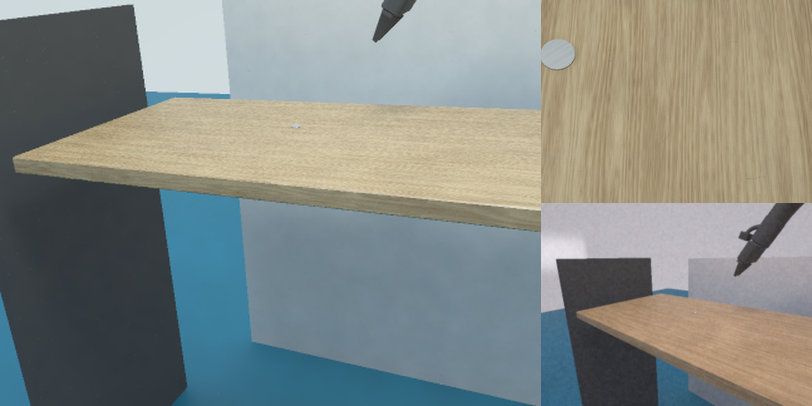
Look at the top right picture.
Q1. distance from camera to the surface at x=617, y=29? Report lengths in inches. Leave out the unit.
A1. 12.5

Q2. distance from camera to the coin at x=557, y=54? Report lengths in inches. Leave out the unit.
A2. 11.9

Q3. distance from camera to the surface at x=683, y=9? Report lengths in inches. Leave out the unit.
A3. 12.8

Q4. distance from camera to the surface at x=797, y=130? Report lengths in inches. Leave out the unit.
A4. 11.7

